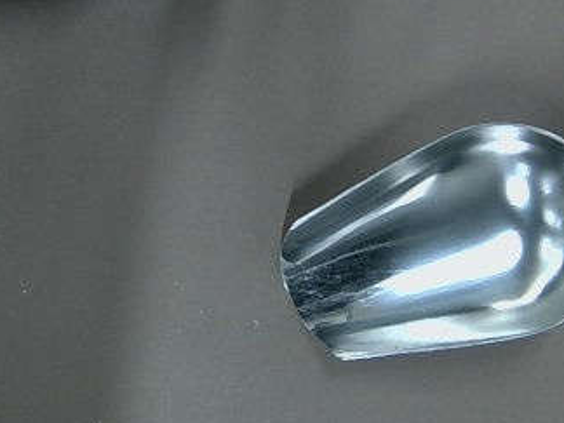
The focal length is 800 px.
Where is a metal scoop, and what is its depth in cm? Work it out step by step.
Position in the image: (479, 241)
Endpoints: (516, 125), (545, 330)
Span in the image = sqrt((545 - 516)^2 + (330 - 125)^2) = 207 px
Real span ≈ 9.2 cm
Distance from the camera = focal length * real span / span in the image = 800 * 9.2 / 207 = 35.6 cm
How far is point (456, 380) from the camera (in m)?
0.392
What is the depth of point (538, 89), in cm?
38.5
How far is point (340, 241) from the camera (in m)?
0.377
